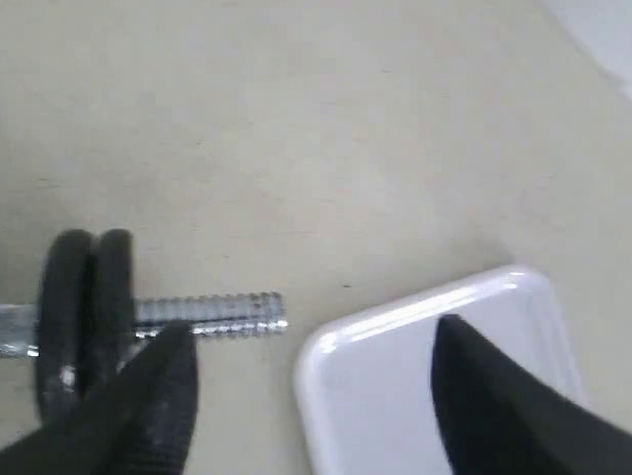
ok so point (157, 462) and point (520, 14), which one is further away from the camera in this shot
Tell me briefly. That would be point (520, 14).
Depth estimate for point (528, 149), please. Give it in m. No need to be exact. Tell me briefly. Looks like 0.38 m.
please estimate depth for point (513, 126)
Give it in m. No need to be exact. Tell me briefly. Point (513, 126) sits about 0.38 m away.
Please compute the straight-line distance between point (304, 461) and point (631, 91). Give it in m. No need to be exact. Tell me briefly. Close to 0.39 m.
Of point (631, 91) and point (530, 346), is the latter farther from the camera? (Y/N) N.
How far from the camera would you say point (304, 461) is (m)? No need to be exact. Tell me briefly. 0.31 m from the camera.
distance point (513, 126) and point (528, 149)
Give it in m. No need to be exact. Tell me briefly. It comes to 0.02 m.
